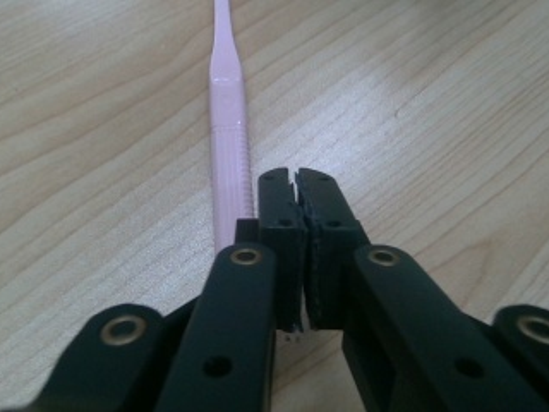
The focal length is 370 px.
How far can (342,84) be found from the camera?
144 millimetres

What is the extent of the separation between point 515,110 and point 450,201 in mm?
51

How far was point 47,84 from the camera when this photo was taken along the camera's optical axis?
0.135 m

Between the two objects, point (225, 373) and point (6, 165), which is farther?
point (6, 165)

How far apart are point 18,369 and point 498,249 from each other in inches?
6.00

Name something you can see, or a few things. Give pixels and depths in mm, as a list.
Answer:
- toothbrush handle [227,110]: 135 mm

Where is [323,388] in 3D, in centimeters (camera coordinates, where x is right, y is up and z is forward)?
(1.4, -5.2, 10.7)

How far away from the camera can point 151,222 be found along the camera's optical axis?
0.120m

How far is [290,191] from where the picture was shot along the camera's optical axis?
98 mm

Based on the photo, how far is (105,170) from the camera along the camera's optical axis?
4.93 inches

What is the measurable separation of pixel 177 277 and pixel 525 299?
0.366 ft

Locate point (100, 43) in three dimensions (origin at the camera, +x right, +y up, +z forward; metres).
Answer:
(-0.068, 0.063, 0.143)

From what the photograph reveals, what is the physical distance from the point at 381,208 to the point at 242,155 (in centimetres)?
5.1

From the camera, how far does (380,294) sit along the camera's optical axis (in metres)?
0.065

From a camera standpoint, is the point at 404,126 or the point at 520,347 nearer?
the point at 520,347

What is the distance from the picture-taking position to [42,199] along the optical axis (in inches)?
4.73

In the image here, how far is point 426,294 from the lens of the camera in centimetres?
6.5
